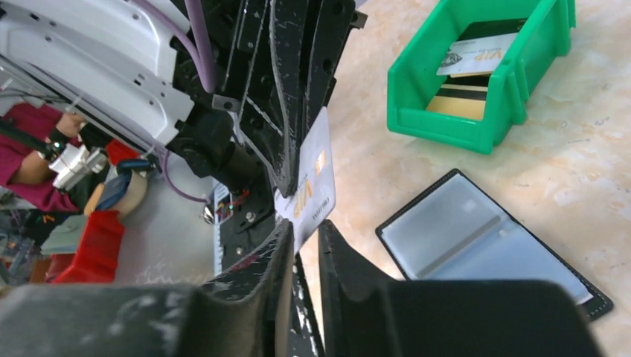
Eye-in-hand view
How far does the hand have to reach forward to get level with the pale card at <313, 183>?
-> 12 millimetres
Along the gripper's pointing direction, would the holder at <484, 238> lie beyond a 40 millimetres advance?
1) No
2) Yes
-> 2) Yes
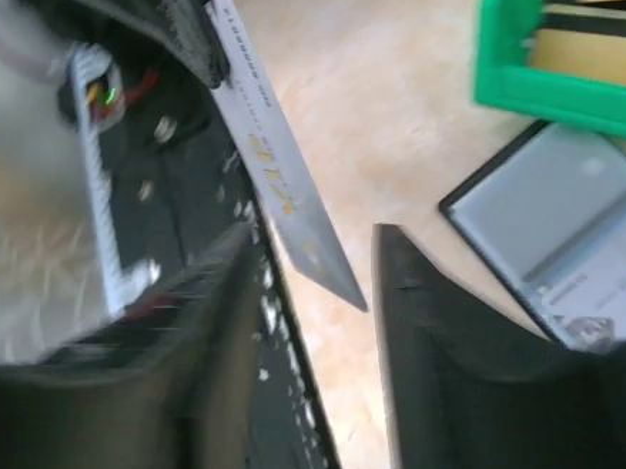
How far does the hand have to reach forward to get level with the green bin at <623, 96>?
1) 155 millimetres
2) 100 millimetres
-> 1) 155 millimetres
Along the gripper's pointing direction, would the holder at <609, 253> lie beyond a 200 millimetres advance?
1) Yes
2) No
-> 2) No
